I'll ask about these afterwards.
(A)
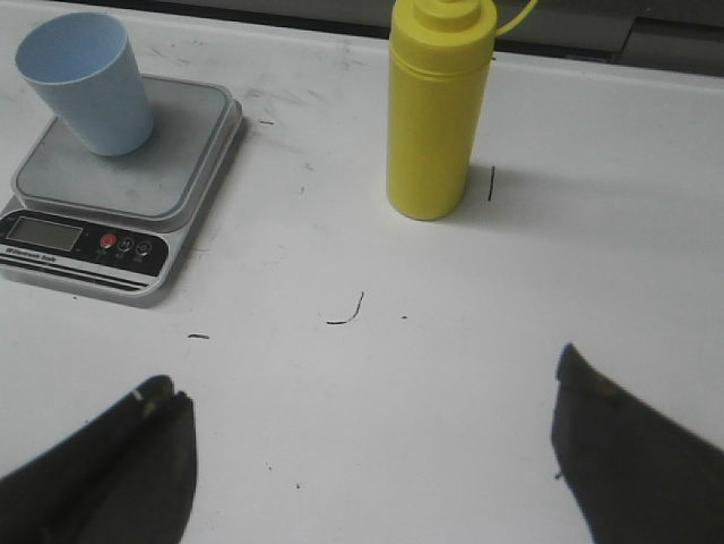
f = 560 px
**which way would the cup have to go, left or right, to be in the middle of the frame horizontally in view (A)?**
right

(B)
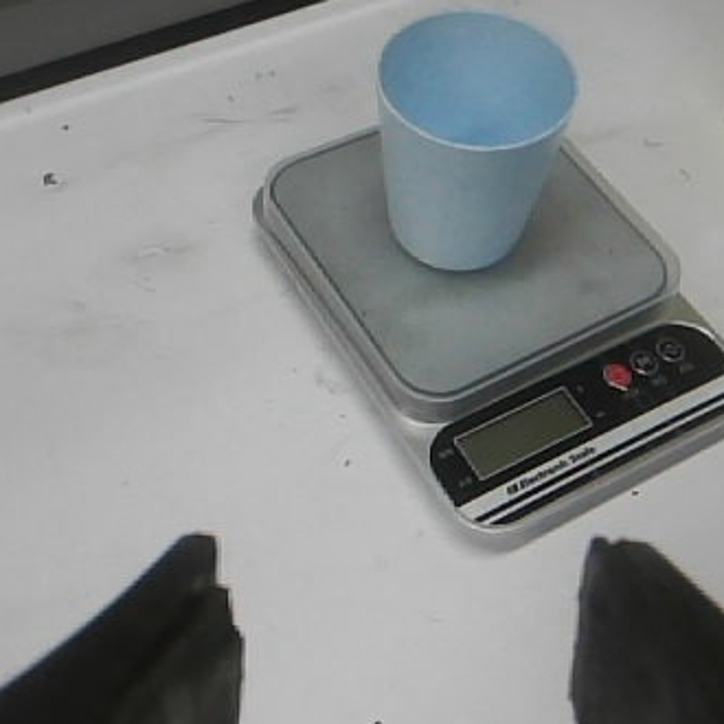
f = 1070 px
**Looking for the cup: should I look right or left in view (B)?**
right

